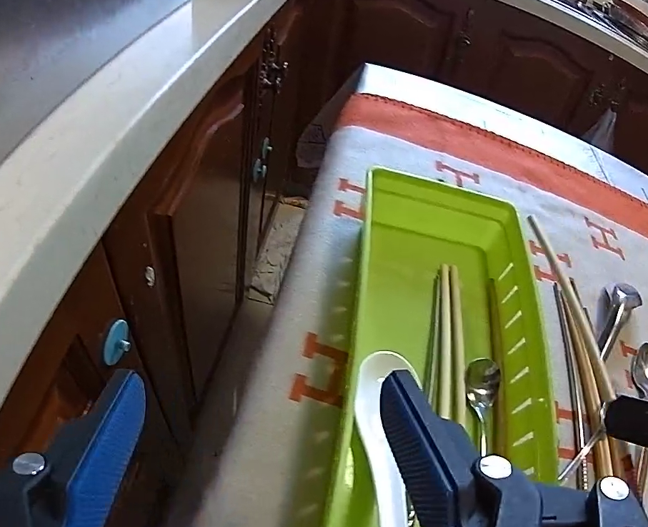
Operator: depth of point column 203, row 223
No need to be exact.
Robot: 19 inches.
Operator: farther from camera: point column 153, row 470 or point column 103, row 293?
Robot: Point column 153, row 470.
Operator: Camera distance of point column 198, row 148? No need to be exact.
Robot: 16 inches.
Operator: quick check: point column 554, row 302 or point column 237, row 365 closer to cam?
Robot: Point column 554, row 302.
Operator: Tell me how far into the scene point column 223, row 359 sits, measured from the camera. No need to be exact.
Robot: 34 inches.
